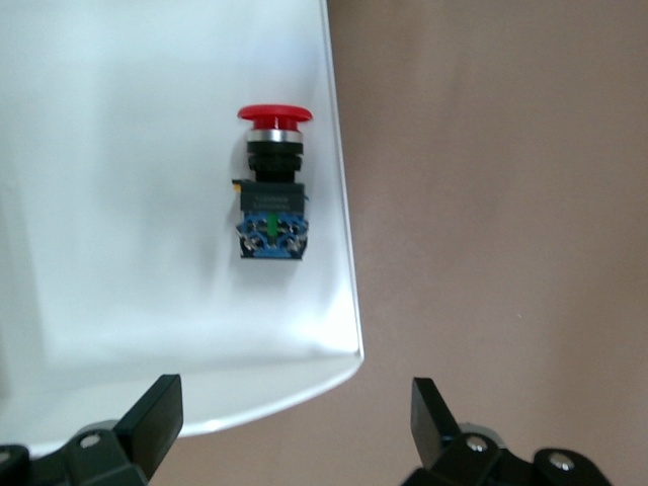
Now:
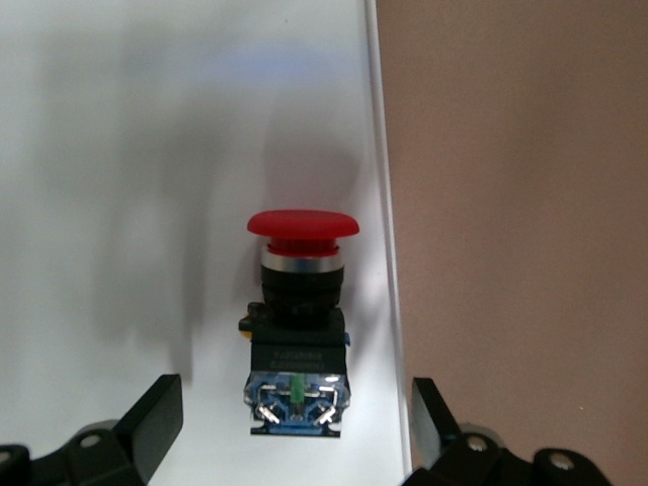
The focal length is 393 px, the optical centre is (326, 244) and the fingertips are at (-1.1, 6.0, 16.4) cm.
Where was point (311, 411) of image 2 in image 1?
[282, 241]
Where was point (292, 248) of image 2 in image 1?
[267, 124]
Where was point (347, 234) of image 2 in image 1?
[305, 119]
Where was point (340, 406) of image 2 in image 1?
[302, 238]
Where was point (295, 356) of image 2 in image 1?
[269, 200]
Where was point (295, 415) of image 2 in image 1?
[271, 245]
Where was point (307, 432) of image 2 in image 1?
[280, 256]
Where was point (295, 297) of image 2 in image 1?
[269, 157]
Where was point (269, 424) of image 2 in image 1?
[254, 251]
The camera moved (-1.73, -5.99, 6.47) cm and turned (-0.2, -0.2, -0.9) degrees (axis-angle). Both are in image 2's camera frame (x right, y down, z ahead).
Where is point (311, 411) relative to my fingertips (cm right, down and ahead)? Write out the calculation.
Same point in image 1: (282, 241)
Lens distortion: small
Without the rotation = (282, 241) rotated by (0.2, 0.2, 0.9) degrees = (283, 239)
Disparity in y = 239 − 411 = -172 px
Pixels from centre = 239 − 244 = -5 px
Depth = (focal length × move down − pixels from centre × move ahead) / disparity = (393 × (-5.99) − (-5) × 6.47) / (-172) = (-2354.07 − (-32.35)) / (-172) = -2321.72 / (-172) = 13.5 cm
Right of the camera = (x − centre x) × depth / focal length = (311 − 326) × 13.5 / 393 = -0.5 cm
Down from the camera = (y − centre y) × depth / focal length = (411 − 244) × 13.5 / 393 = 5.7 cm
Offset = (right, down, depth) − fingertips = (-0.5, 5.7, 13.5) − (-1.1, 6.0, 16.4) = (0.6, -0.3, -2.9) cm
Between the fingers? maybe
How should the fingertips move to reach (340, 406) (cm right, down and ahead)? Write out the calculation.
Same point in image 1: (302, 238)
Lens distortion: small
Without the rotation = (302, 238) rotated by (0.2, 0.2, 0.9) degrees = (303, 236)
Disparity in y = 236 − 406 = -170 px
Pixels from centre = 236 − 244 = -8 px
Depth = (focal length × move down − pixels from centre × move ahead) / disparity = (393 × (-5.99) − (-8) × 6.47) / (-170) = (-2354.07 − (-51.76)) / (-170) = -2302.31 / (-170) = 13.5 cm
Right of the camera = (x − centre x) × depth / focal length = (340 − 326) × 13.5 / 393 = 0.5 cm
Down from the camera = (y − centre y) × depth / focal length = (406 − 244) × 13.5 / 393 = 5.6 cm
Offset = (right, down, depth) − fingertips = (0.5, 5.6, 13.5) − (-1.1, 6.0, 16.4) = (1.6, -0.4, -2.9) cm
Between the fingers? maybe
